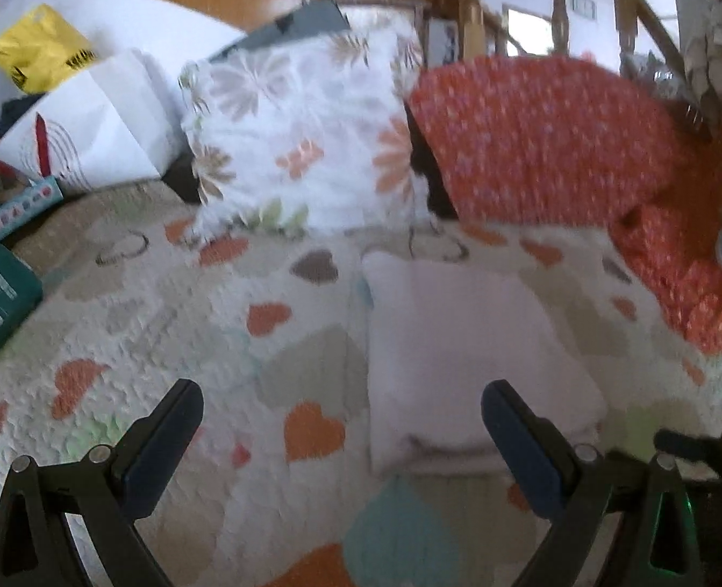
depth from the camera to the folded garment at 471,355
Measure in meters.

0.287

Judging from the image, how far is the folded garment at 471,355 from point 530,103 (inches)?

20.7

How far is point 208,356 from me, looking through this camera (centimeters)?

33.1

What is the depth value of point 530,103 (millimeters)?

501

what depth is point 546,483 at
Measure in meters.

0.062

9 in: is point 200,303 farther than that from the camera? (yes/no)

yes

